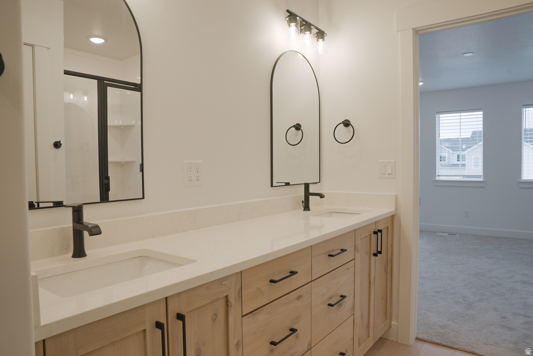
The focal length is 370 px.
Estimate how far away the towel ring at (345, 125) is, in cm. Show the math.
Edge pixels: (344, 119), (344, 144)
Actual size ~ 17.7 cm
Apparent size = 144 - 119 = 25 px
Distance = focal length * actual size / apparent size = 370 * 17.7 / 25 = 262.0 cm
